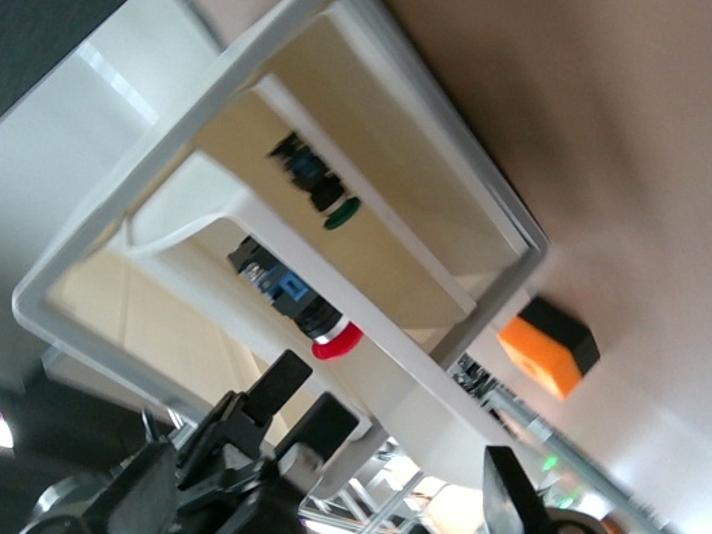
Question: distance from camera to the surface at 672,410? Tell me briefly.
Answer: 52.4 centimeters from the camera.

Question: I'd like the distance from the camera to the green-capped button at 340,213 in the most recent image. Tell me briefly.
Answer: That's 41.1 centimeters.

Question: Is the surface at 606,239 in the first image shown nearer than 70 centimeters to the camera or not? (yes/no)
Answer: yes

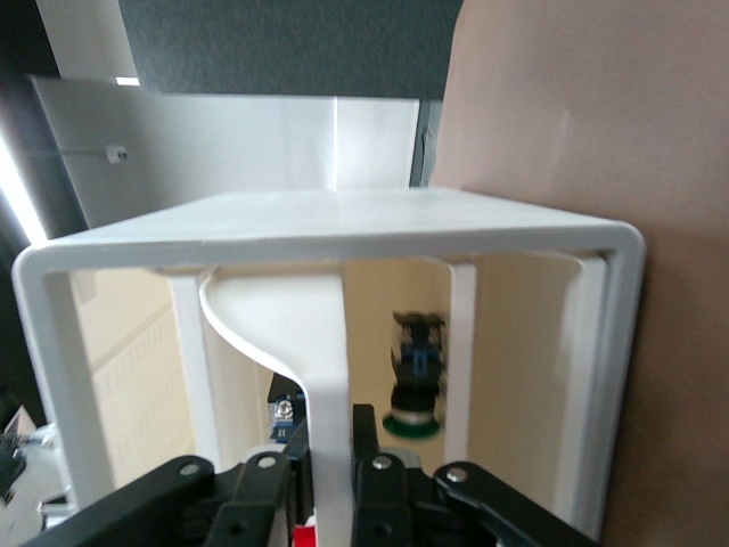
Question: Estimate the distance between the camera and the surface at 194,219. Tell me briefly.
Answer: 26.8 centimeters.

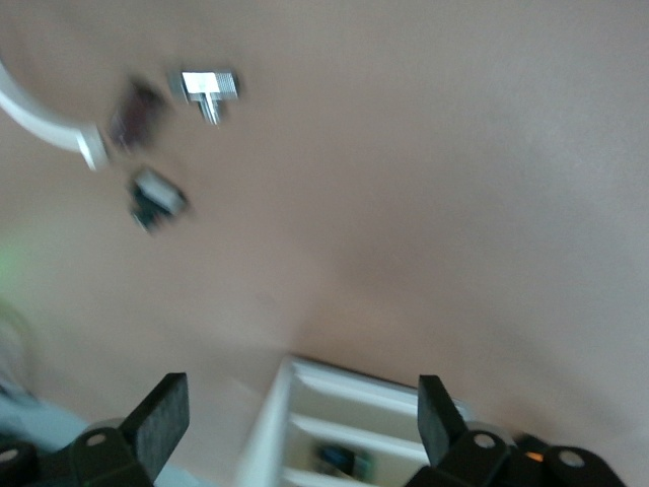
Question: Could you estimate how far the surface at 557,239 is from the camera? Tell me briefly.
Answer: 41.9 centimeters from the camera.

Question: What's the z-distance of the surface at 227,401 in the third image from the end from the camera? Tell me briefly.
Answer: Somewhere near 34.9 centimeters.

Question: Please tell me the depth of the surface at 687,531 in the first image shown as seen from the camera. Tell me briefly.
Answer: It's 100.7 centimeters away.

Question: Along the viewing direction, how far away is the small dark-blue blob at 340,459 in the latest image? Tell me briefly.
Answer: Its depth is about 51.5 centimeters.

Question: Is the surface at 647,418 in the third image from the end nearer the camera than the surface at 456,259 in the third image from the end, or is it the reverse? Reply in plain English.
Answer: The surface at 456,259 in the third image from the end, it seems.

